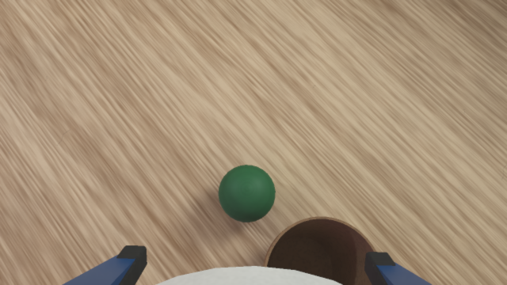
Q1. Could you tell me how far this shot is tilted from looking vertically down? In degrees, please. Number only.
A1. 17

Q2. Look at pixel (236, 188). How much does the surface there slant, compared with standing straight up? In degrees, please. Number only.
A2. 69

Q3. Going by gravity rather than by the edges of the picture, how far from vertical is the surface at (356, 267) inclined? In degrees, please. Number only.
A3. 6

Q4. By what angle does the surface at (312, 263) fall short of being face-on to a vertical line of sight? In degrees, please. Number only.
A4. 0

